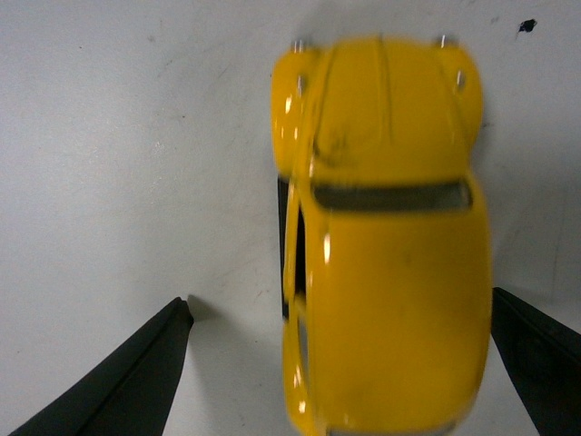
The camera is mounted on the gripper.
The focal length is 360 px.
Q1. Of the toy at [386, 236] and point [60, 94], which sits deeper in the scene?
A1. point [60, 94]

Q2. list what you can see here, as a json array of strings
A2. ["yellow toy car", "two black gripper fingers", "pale grey surface"]

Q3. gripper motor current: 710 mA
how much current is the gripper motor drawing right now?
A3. the gripper motor is drawing 710 mA.

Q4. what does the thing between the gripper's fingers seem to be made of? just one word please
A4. plastic

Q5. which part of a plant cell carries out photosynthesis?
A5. the chloroplast

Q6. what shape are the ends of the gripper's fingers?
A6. rounded, narrowing at the tip

